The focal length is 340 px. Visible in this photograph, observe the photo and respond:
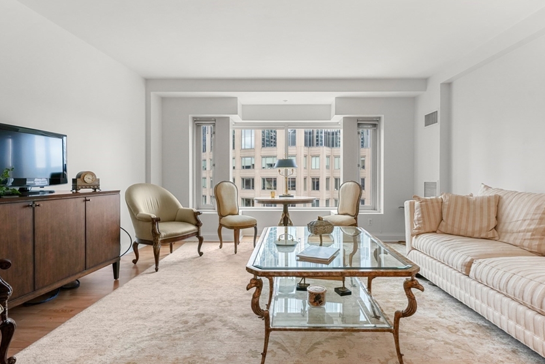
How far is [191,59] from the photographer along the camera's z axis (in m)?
4.47

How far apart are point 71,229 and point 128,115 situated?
2.42 metres

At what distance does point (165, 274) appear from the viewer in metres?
3.75

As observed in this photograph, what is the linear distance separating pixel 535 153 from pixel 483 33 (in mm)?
1364

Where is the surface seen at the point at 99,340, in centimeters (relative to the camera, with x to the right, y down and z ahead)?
(-109, 100, 220)

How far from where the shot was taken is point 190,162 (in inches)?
232

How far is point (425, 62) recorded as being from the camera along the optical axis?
4.52m

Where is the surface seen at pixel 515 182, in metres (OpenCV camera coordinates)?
(2.53, 0.00, 3.49)

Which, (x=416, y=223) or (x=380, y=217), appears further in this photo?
(x=380, y=217)

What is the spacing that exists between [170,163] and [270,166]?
1.82 metres

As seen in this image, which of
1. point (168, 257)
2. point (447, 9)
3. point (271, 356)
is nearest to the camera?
point (271, 356)

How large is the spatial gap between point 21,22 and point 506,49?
4.62 m

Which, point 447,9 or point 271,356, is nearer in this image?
point 271,356

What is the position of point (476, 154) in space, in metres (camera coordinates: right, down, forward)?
(2.53, -0.34, 4.19)

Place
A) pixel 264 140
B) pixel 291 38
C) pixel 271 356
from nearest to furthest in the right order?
pixel 271 356 → pixel 291 38 → pixel 264 140

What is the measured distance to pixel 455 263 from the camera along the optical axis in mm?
2599

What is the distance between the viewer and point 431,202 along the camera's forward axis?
11.2ft

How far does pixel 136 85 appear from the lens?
16.8 ft

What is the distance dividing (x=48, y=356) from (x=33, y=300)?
1.20 m

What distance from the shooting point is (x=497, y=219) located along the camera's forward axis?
3113mm

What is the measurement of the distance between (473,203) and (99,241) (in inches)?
141

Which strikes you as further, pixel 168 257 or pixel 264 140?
pixel 264 140

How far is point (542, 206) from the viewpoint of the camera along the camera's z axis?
8.71 feet
